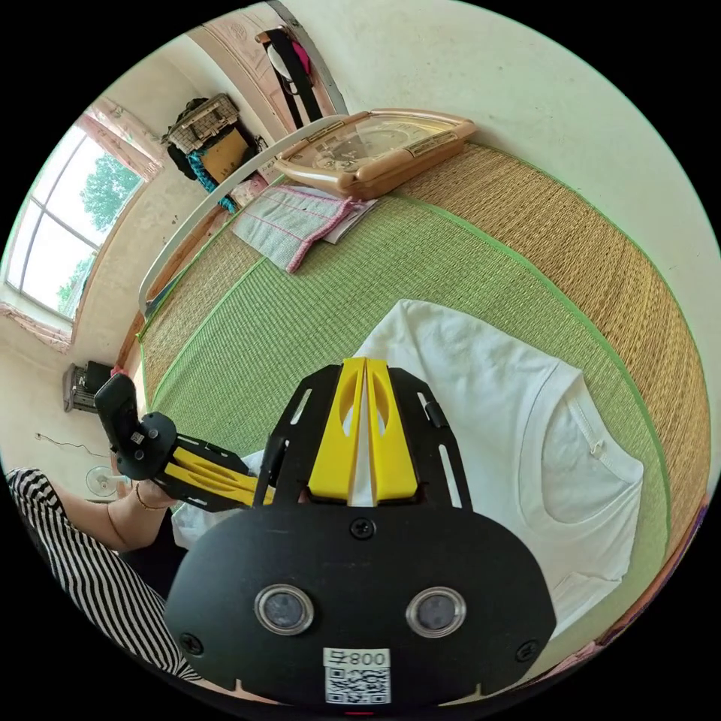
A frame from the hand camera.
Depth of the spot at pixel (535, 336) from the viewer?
17.4 centimetres
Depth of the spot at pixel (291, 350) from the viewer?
25.7 centimetres
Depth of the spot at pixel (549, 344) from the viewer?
16.7 centimetres
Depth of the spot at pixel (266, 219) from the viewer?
33.1 centimetres
